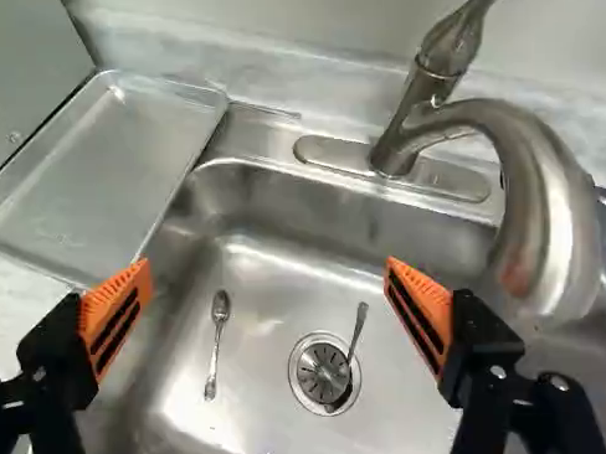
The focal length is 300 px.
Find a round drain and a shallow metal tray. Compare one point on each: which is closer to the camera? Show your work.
Round drain: at (322, 385), depth ~ 44.9 cm
Shallow metal tray: at (78, 201), depth ~ 37.3 cm
Depths: 37.3 < 44.9
Closer to the camera: shallow metal tray
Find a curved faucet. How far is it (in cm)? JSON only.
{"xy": [545, 253], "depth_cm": 14.6}
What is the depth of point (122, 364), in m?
0.39
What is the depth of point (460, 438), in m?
0.09
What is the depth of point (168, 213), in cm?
35.7
